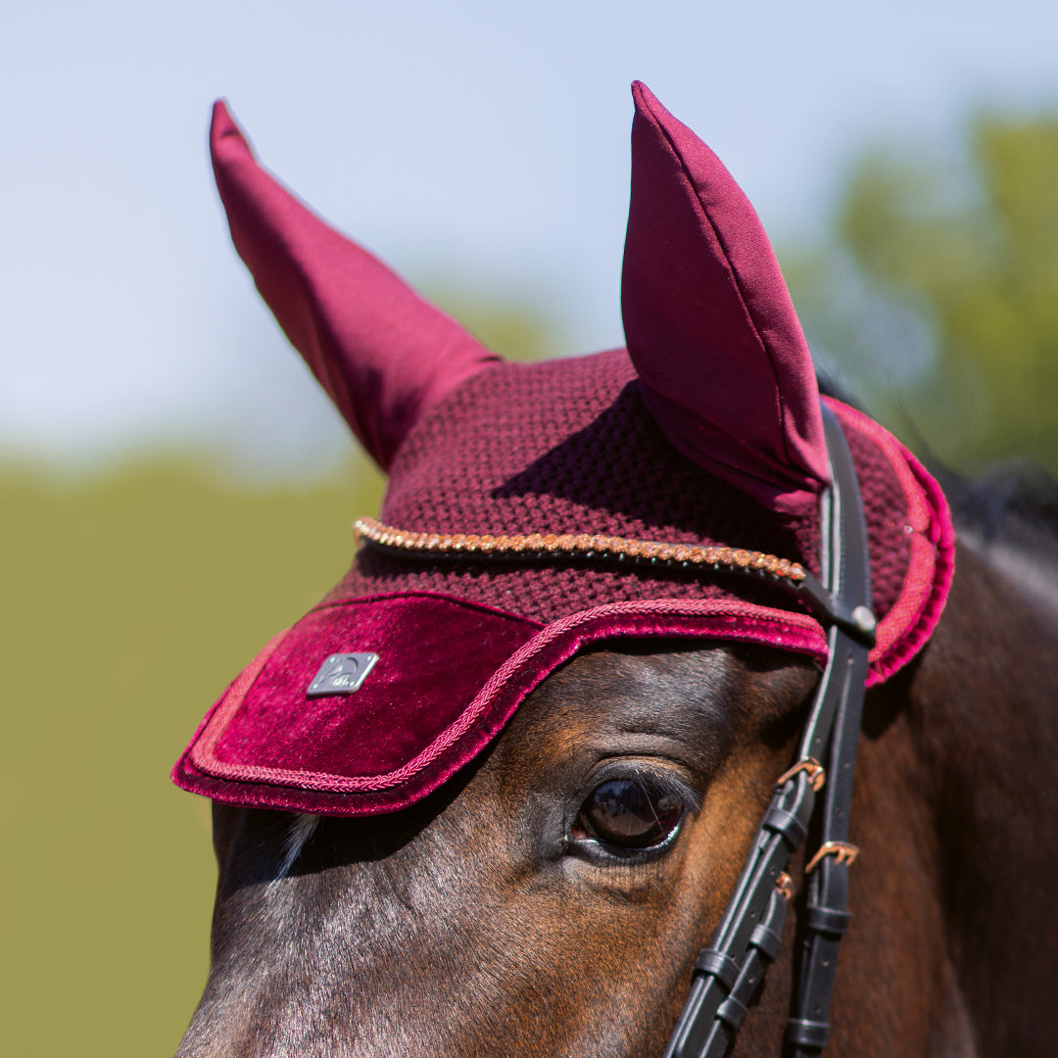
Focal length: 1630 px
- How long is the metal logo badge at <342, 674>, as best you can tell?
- Roughly 3.4 cm
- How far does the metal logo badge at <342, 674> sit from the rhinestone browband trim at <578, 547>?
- Roughly 11.4 cm
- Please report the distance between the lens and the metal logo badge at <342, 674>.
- Roughly 68.5 cm
